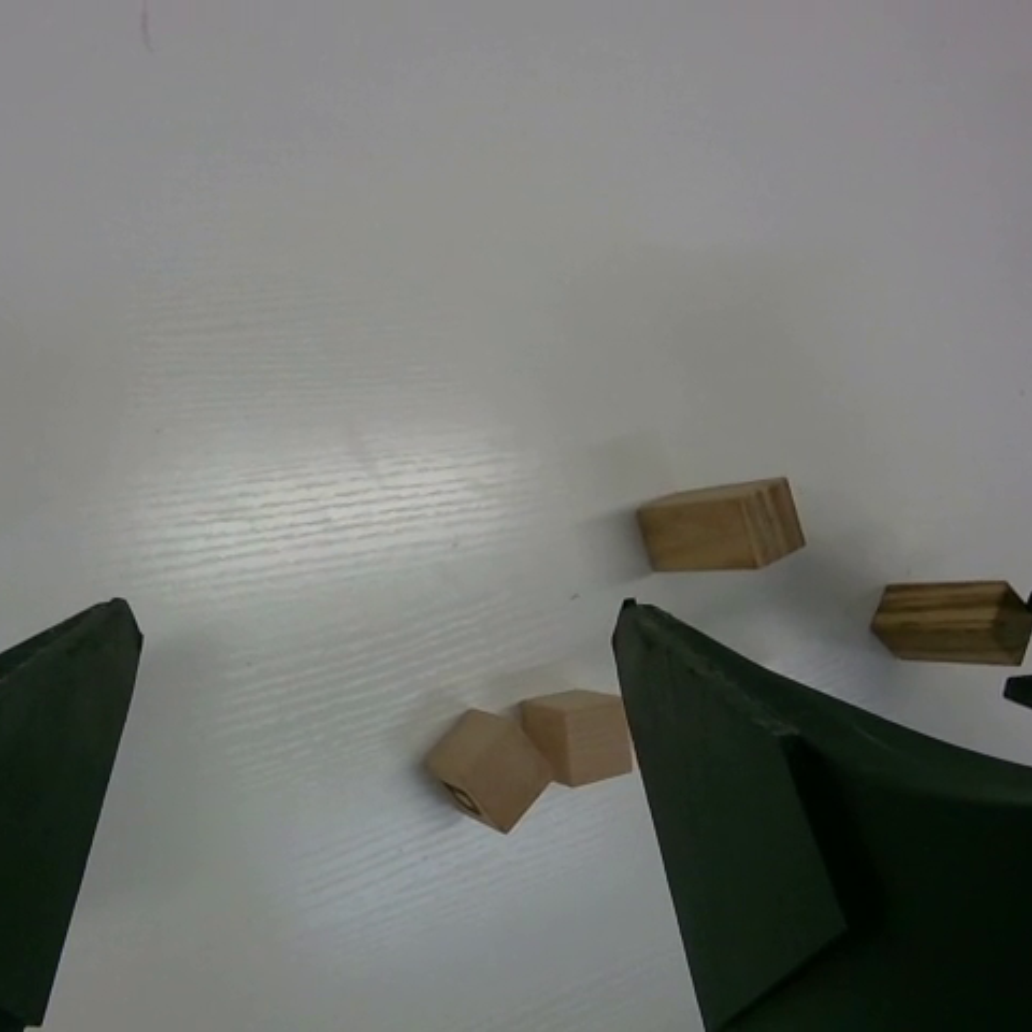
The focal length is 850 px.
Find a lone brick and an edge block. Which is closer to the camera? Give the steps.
Lone brick: at (721, 525), depth ≈ 33.1 cm
Edge block: at (953, 624), depth ≈ 40.1 cm
Compare the depths: 33.1 < 40.1
Closer to the camera: lone brick
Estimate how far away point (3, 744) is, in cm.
10.1
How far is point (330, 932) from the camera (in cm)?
29.8
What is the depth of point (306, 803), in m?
0.298
